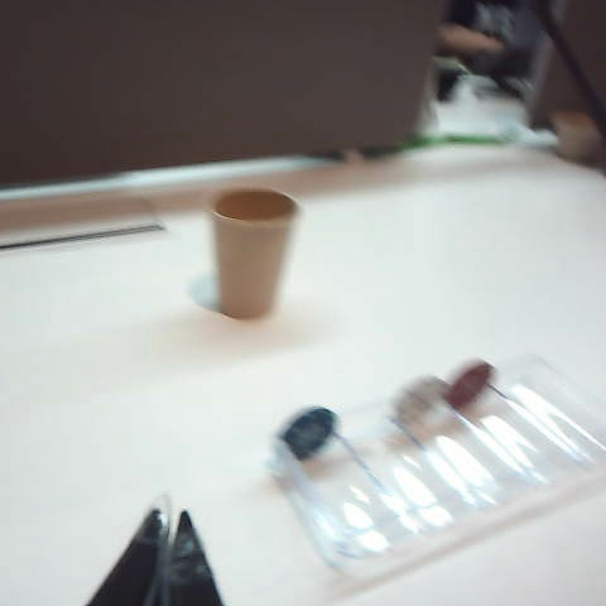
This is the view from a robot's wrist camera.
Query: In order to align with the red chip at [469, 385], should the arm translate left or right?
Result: right
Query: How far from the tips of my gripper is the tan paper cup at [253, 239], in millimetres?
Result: 338 mm
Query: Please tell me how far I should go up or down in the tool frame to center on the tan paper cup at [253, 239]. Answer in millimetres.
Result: 82 mm down
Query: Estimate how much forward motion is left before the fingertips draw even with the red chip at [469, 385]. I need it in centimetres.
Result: 23.8 cm
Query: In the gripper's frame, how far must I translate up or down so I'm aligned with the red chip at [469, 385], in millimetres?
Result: 148 mm down
